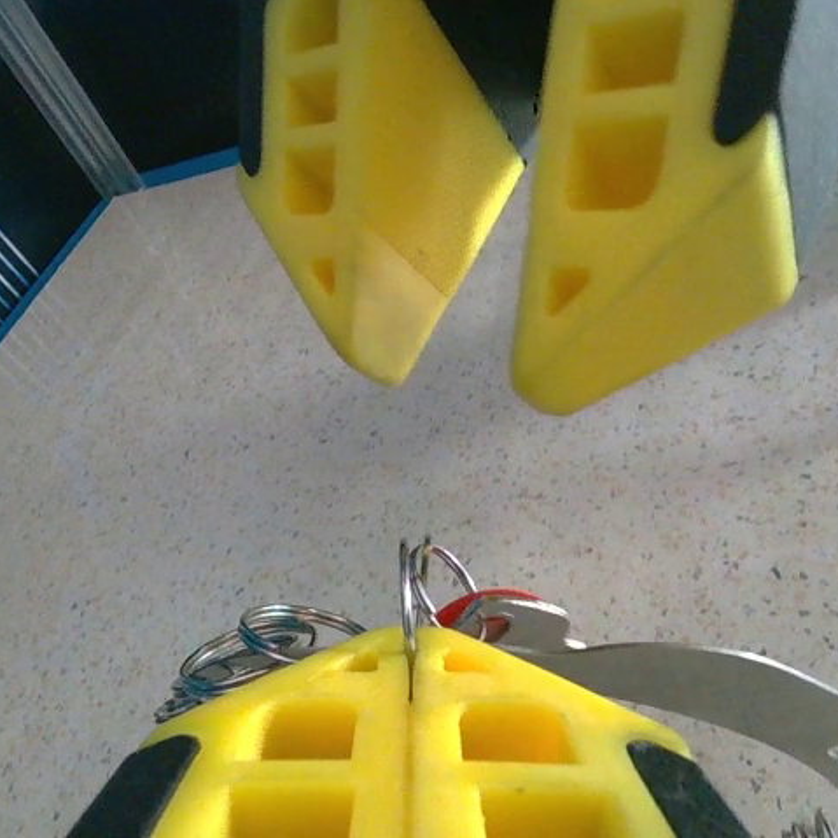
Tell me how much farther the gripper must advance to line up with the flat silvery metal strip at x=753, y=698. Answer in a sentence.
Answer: The remaining forward travel before the fingers are even with the flat silvery metal strip at x=753, y=698 is 2.1 cm.
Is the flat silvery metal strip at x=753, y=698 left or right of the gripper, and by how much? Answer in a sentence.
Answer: With respect to the gripper tips, the lateral displacement of the flat silvery metal strip at x=753, y=698 is 6.3 cm right.
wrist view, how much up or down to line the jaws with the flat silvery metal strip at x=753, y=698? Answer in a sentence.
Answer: Looking through the wrist camera, the vertical separation between the gripper's forward line and the flat silvery metal strip at x=753, y=698 is 3.0 cm down.
